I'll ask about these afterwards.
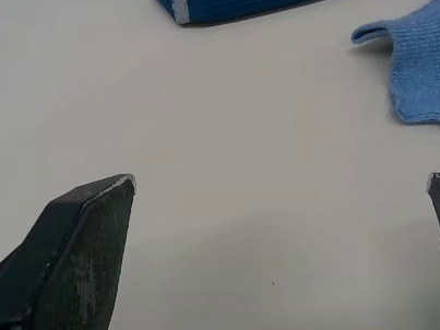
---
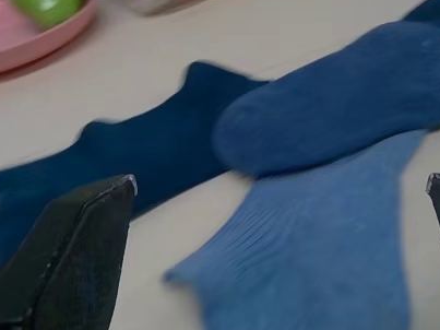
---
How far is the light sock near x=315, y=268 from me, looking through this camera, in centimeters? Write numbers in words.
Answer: seventeen centimetres
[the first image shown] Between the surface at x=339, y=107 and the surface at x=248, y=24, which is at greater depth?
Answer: the surface at x=248, y=24
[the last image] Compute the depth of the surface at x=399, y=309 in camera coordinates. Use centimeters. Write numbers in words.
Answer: sixteen centimetres
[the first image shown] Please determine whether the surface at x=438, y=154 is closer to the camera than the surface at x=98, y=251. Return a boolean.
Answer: false
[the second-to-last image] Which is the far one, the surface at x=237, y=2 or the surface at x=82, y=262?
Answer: the surface at x=237, y=2
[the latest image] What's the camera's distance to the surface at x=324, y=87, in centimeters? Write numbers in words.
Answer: twenty-five centimetres
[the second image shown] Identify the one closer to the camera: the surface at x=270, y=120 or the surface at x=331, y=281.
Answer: the surface at x=331, y=281
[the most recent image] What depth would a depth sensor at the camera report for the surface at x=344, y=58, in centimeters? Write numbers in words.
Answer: twenty-seven centimetres
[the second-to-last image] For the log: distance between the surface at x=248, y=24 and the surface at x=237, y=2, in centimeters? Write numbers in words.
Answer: one centimetre
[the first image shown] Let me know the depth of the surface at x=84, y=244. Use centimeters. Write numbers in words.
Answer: seven centimetres
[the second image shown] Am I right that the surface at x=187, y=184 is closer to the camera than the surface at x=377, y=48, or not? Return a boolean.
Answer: true
